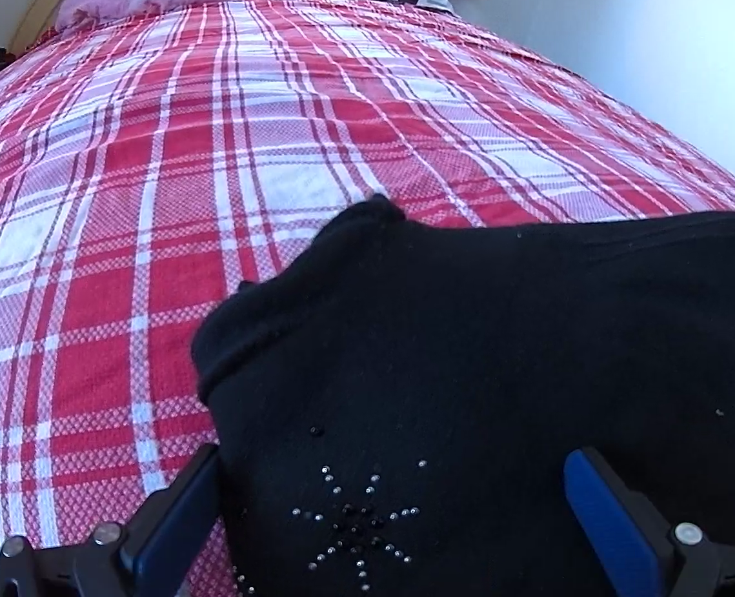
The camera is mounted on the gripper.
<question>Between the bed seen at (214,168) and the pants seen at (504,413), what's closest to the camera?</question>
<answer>The pants</answer>
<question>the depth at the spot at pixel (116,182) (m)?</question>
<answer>Approx. 0.193 meters</answer>
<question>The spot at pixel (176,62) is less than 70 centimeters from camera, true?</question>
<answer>Yes</answer>
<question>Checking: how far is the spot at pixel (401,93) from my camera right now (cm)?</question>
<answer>Approx. 33.6 centimeters</answer>
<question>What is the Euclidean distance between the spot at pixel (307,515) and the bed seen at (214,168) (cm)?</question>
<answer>Approx. 19.3 centimeters</answer>
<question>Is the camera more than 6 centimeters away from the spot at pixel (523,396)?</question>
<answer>Yes</answer>
